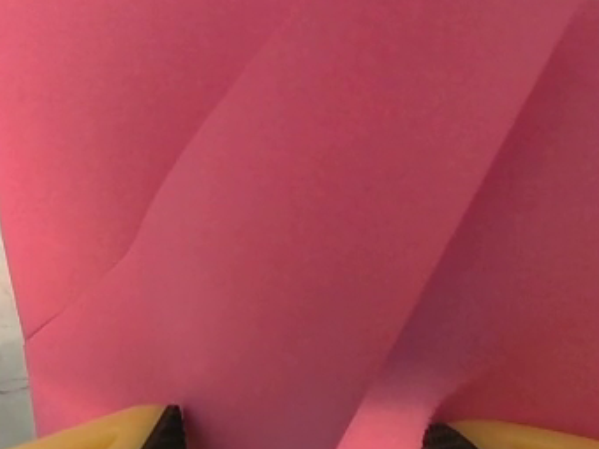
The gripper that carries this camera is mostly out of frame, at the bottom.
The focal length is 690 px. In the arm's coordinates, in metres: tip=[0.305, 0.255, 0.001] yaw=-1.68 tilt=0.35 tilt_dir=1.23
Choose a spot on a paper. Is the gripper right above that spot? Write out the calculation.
Paper: at (379, 194)
Where the gripper would land: (318, 439)
Error right in the picture ≈ 0.008 m
Error up in the picture ≈ 0.037 m
Picture right, in the arm's axes = (cos(yaw), sin(yaw)) = (cos(-1.68), sin(-1.68)) = (-0.109, -0.994)
Picture up, in the arm's axes = (-sin(yaw), cos(yaw)) = (0.994, -0.109)
Move = error right * picture right + error up * picture up = 0.008 * (-0.109, -0.994) + 0.037 * (0.994, -0.109) = (0.036, -0.012) m
New position = tip + move = (0.305, 0.255) + (0.036, -0.012) = (0.341, 0.243) m
Distance to move = sqrt(0.036^2 + (-0.012)^2) = 0.038 m
Lined up (within 0.02 m)? 0.038 >= 0.02, so no
